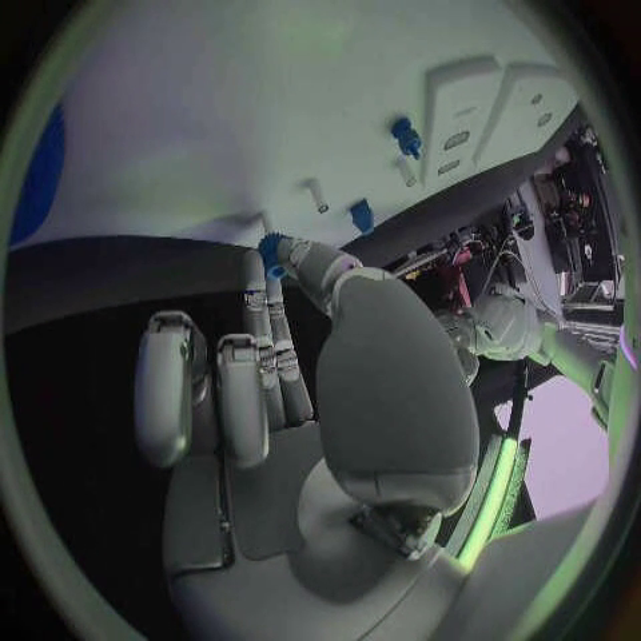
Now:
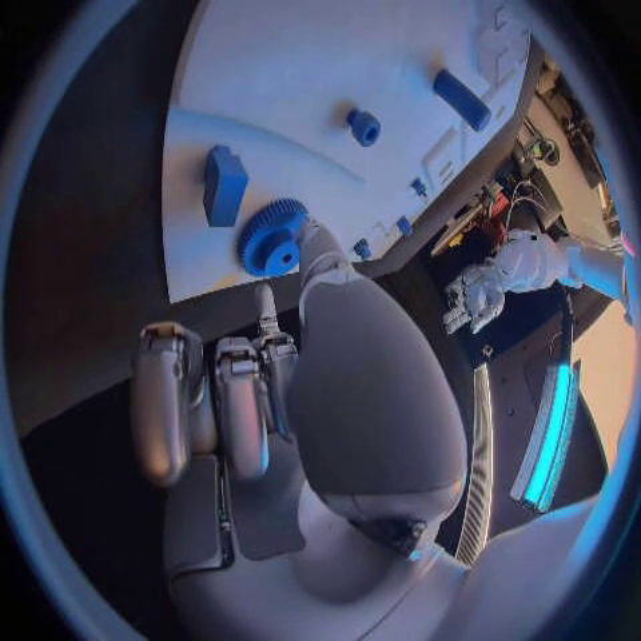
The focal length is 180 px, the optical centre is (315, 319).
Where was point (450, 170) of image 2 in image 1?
[457, 158]
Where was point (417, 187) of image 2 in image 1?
[403, 136]
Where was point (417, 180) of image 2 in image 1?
[406, 123]
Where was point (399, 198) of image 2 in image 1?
[363, 143]
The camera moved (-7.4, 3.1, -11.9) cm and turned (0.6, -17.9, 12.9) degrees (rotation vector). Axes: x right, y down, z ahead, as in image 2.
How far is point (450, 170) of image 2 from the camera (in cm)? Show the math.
Same point in image 1: (457, 158)
Lens distortion: too large to triangulate
Estimated depth ~ 18.8 cm
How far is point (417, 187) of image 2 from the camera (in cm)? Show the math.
Same point in image 1: (403, 136)
Lens distortion: too large to triangulate
Estimated depth ~ 18.5 cm
